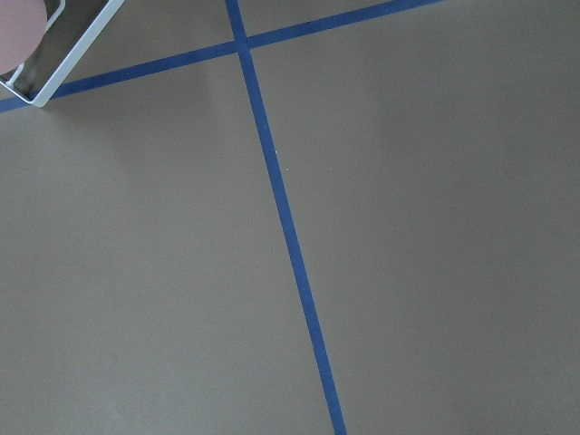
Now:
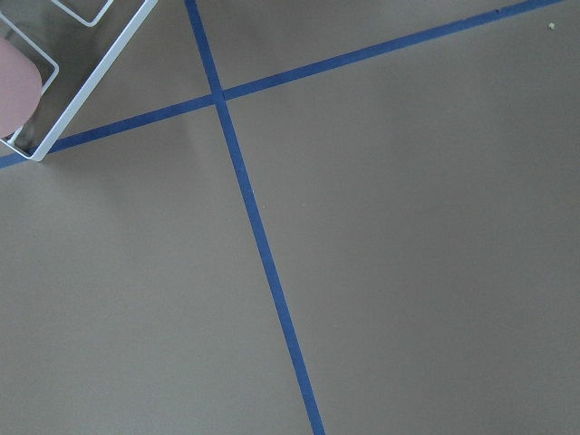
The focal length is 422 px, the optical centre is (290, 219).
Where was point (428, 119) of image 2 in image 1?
[471, 81]
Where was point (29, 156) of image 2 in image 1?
[30, 100]
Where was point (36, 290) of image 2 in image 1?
[37, 248]
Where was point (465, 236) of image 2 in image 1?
[501, 211]
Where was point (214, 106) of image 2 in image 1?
[236, 54]
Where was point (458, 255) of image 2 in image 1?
[492, 231]
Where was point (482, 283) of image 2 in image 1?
[516, 262]
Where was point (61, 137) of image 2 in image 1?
[66, 81]
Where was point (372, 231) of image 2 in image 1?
[402, 201]
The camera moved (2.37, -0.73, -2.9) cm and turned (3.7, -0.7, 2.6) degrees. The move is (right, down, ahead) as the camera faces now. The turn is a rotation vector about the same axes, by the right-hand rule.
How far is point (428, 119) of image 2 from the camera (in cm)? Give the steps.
Match in image 1: (471, 81)
Lens distortion: small
Without the rotation = (471, 81) rotated by (-3.7, 0.7, -2.6) degrees = (468, 102)
Shift in x = 468 - 428 = 40 px
Pixels from centre = 468 - 290 = 178 px
Depth = (focal length * move right - pixels from centre * move ahead) / shift = (422 * 2.37 - 178 * (-2.9)) / 40 = (1000.14 - (-516.2)) / 40 = 1516.34 / 40 = 37.9 cm
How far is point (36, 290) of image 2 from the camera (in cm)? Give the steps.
Match in image 1: (37, 248)
Lens distortion: small
Without the rotation = (37, 248) rotated by (-3.7, 0.7, -2.6) degrees = (44, 287)
Shift in x = 44 - 36 = 8 px, too small to triangulate
Depth: about 37.8 cm
